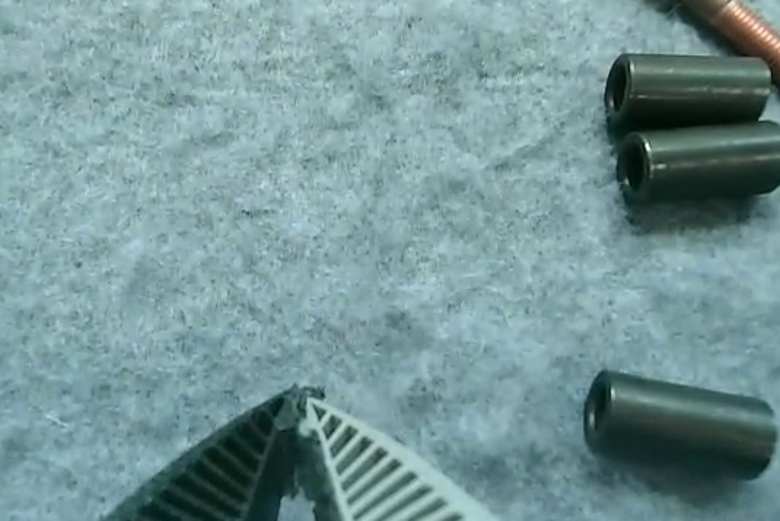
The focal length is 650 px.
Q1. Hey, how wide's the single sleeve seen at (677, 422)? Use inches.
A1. 0.7 in

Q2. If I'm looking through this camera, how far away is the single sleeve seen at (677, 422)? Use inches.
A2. 5.4 in

